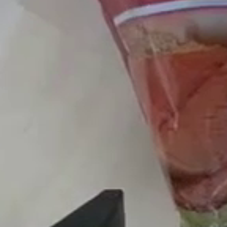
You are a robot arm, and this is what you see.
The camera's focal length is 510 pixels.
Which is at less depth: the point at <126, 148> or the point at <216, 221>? the point at <216, 221>
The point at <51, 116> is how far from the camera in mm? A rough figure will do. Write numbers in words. one hundred forty-four millimetres
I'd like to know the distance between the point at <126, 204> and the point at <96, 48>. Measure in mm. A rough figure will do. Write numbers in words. forty-four millimetres
